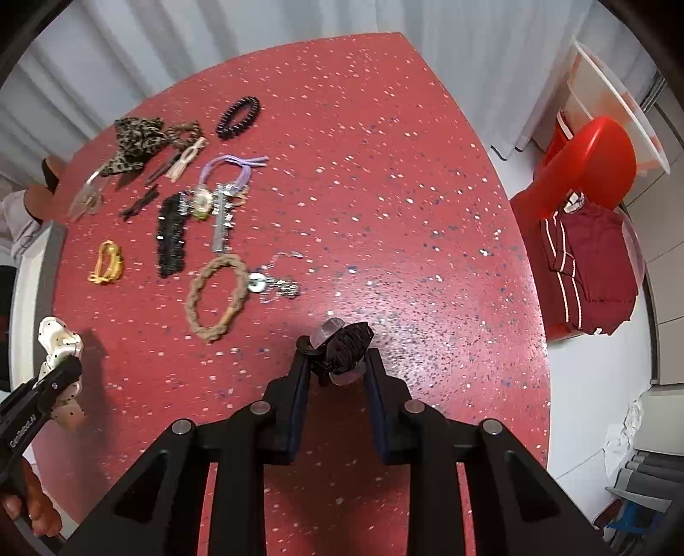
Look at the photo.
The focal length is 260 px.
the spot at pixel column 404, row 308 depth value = 6 inches
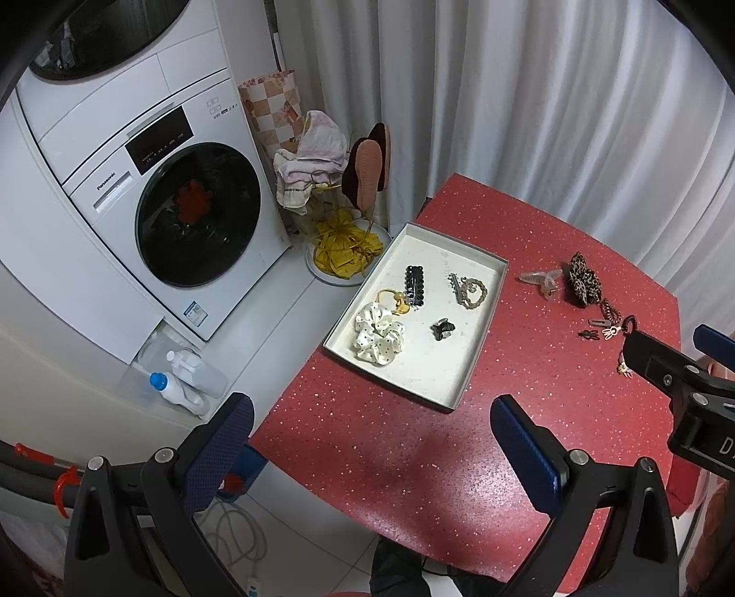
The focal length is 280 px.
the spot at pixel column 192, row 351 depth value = 40 inches
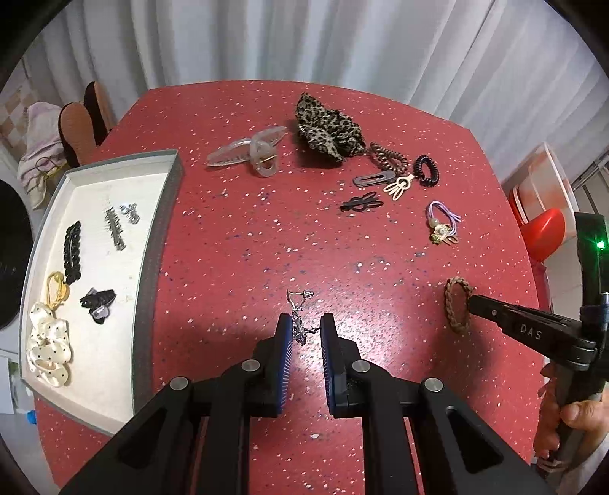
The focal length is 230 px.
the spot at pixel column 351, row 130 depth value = 10 inches
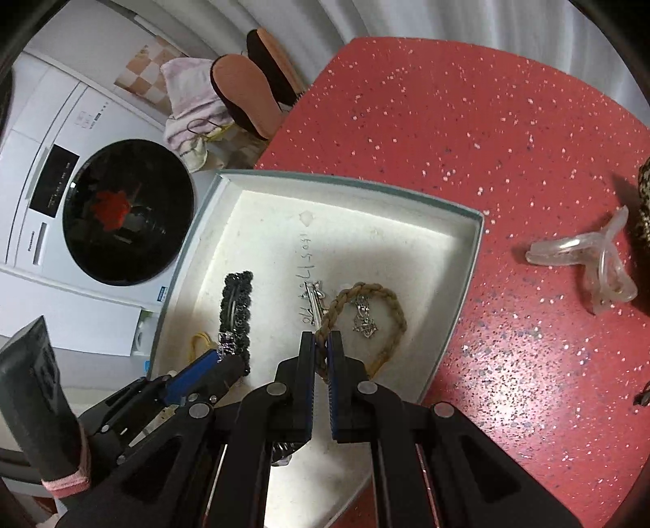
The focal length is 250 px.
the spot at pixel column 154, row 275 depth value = 31 inches
